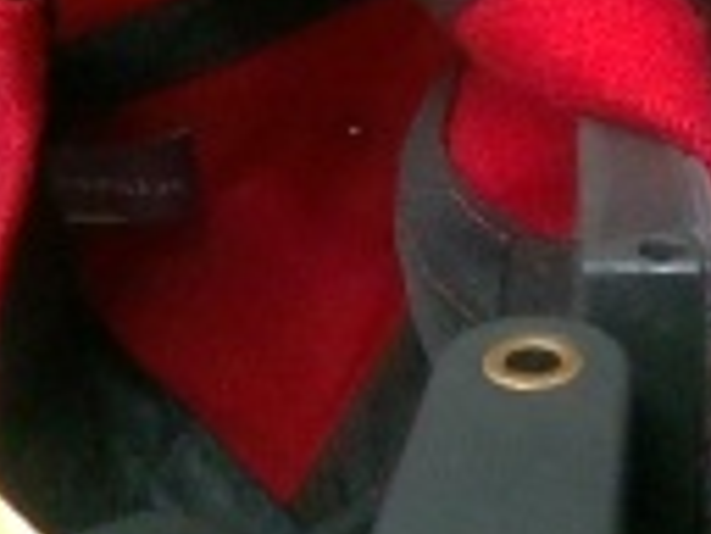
The point at (269, 269) is at a depth of 17 centimeters.
A straight line from the point at (447, 203) to the point at (324, 80) would be 5 centimeters long.
As far as I can tell, the point at (24, 319) is 15 centimeters from the camera.
